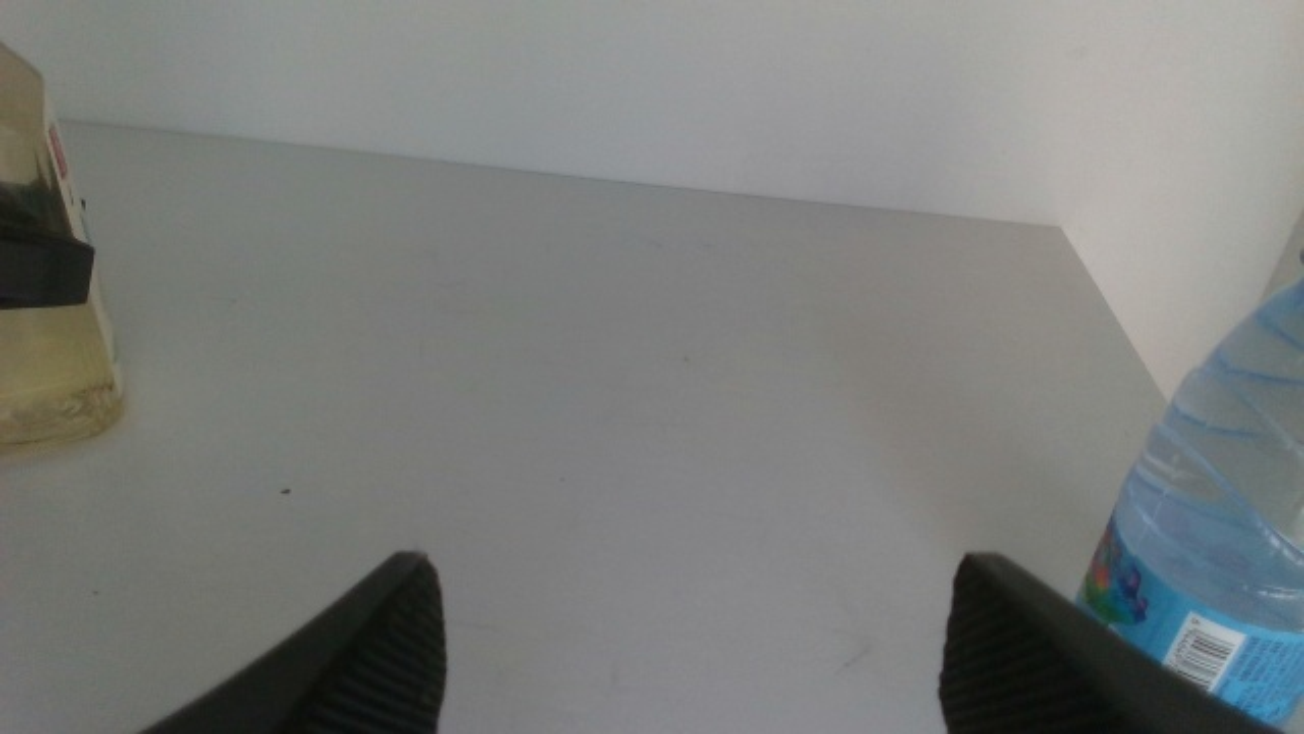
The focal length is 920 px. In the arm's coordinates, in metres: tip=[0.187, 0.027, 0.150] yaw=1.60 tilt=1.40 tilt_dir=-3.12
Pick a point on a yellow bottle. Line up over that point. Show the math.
Yellow bottle: at (45, 355)
Where the gripper would land: below the picture
Offset right in the picture ≈ -0.231 m
Offset up in the picture ≈ 0.218 m
Picture right, in the arm's axes = (cos(yaw), sin(yaw)) = (cos(1.60), sin(1.60)) = (-0.029, 1.000)
Picture up, in the arm's axes = (-sin(yaw), cos(yaw)) = (-1.000, -0.029)
Move = offset right × picture right + offset up × picture up = -0.231 × (-0.029, 1.000) + 0.218 × (-1.000, -0.029) = (-0.211, -0.237) m
New position = tip + move = (0.187, 0.027) + (-0.211, -0.237) = (-0.024, -0.210) m
Distance to move = √((-0.211)² + (-0.237)²) = 0.317 m
Already lined up (within 0.02 m)? 0.317 ≥ 0.02, so no
